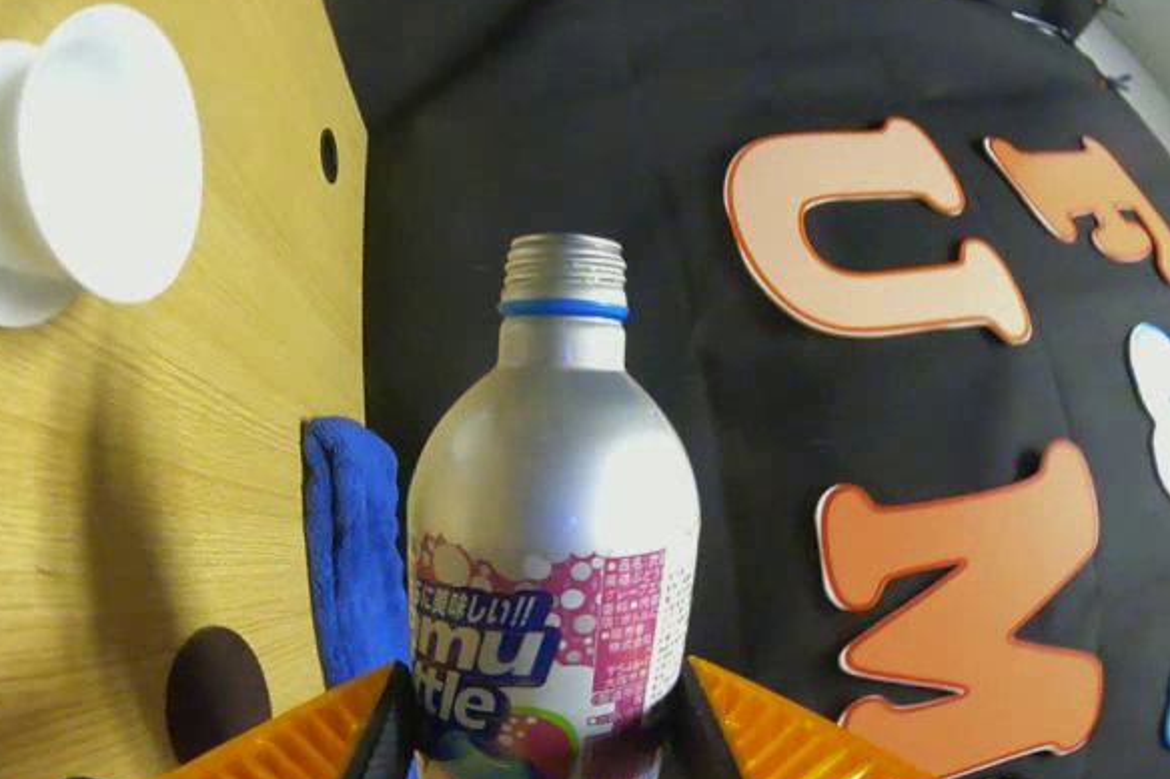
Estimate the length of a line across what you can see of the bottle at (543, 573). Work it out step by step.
Physical size: about 5.3 cm
Edge pixels: (409, 573), (694, 573)
Size in the image = 694 - 409 = 285 px
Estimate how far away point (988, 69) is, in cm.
62.2
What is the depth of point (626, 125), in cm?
55.8
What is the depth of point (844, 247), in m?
0.519
